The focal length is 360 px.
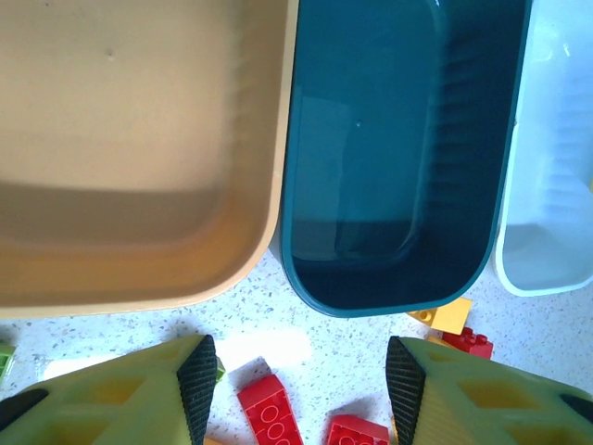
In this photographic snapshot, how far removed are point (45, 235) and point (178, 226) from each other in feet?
0.230

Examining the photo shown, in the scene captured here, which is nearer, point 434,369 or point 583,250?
point 434,369

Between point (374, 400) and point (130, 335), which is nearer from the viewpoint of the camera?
point (130, 335)

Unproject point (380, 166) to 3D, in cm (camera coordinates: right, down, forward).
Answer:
(6.5, -4.3, 28.0)

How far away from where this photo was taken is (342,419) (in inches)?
12.01

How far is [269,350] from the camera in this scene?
0.270 meters

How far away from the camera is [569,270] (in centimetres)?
30.2

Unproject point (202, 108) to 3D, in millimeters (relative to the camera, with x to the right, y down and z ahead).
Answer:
(-57, -68, 218)

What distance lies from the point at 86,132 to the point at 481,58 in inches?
10.13

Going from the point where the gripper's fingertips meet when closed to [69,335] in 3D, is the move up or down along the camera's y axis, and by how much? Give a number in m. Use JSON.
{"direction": "down", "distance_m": 0.033}

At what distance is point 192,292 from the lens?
0.557 ft

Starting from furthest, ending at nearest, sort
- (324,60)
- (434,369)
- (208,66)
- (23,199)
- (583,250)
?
(583,250)
(324,60)
(208,66)
(23,199)
(434,369)

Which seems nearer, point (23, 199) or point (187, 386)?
point (187, 386)

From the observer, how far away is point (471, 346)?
1.065 feet

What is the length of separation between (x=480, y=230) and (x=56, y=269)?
0.851 feet

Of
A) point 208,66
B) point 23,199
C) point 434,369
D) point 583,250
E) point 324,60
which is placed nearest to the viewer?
point 434,369

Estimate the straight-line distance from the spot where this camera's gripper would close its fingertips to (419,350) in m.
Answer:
0.030

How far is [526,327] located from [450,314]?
171 millimetres

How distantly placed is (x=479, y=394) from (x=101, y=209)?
204 millimetres

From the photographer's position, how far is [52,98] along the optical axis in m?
0.187

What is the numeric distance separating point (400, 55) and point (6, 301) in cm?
28.6

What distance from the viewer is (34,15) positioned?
0.587ft

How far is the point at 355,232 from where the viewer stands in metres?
0.280

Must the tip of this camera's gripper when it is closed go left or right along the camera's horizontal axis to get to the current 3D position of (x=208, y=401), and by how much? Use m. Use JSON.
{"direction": "left", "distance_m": 0.023}

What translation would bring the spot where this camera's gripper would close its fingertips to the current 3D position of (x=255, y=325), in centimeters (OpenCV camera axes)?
(-3.1, 4.1, 16.9)

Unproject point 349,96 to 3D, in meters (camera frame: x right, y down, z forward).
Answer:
(0.039, -0.090, 0.260)

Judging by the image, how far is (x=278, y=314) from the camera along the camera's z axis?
269mm
